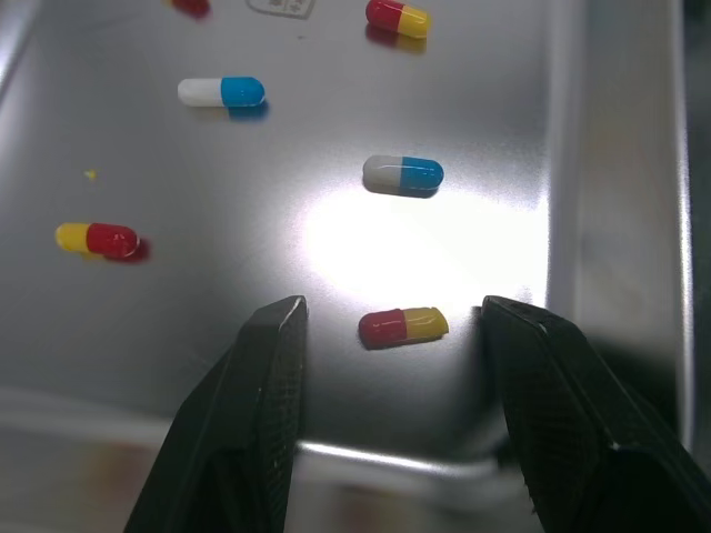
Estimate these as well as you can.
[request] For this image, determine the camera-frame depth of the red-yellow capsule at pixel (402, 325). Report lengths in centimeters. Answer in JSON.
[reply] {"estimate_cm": 10.1}
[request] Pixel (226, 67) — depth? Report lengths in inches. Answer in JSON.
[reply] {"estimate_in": 5.0}
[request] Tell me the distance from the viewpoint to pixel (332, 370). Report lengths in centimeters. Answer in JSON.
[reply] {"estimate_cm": 10.3}
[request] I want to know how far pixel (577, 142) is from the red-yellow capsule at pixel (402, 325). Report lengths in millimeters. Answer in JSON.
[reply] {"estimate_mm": 69}
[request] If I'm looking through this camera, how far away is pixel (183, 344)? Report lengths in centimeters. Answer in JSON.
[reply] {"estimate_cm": 10.5}
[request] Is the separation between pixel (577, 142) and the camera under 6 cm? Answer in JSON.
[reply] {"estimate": false}
